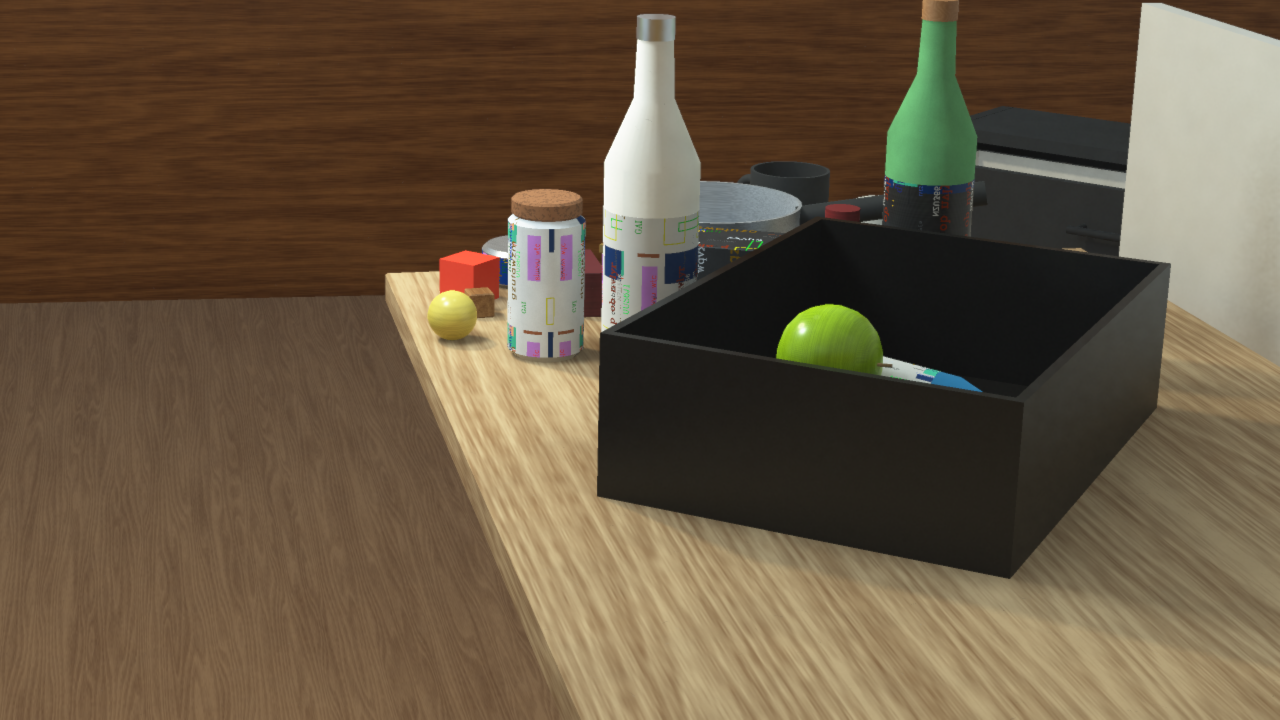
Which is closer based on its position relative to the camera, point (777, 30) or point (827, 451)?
point (827, 451)

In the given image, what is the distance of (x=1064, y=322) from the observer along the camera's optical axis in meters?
1.741

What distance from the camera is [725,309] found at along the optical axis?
1.654 metres

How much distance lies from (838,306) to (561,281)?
14.96 inches

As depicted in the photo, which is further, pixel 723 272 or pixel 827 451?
pixel 723 272

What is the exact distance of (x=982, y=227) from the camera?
2983 millimetres

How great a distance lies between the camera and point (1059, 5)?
4839mm

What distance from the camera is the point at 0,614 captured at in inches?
122.64

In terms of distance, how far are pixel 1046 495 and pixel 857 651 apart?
0.765 feet

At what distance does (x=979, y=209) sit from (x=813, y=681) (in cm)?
182.2

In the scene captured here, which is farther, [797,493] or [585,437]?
[585,437]

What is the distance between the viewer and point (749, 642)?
4.225 ft

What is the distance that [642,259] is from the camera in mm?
1683

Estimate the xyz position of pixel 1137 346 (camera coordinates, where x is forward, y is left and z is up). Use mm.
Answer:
(1632, -377, 10)

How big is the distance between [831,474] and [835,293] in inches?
16.57

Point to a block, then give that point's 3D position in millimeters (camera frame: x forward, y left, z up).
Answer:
[469, 272], at (1961, 155, 80)

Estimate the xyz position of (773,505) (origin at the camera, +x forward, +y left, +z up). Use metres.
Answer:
(1.453, -0.090, -0.098)

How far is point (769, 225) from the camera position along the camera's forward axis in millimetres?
1915

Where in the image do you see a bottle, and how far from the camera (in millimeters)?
(650, 187), 1666 millimeters
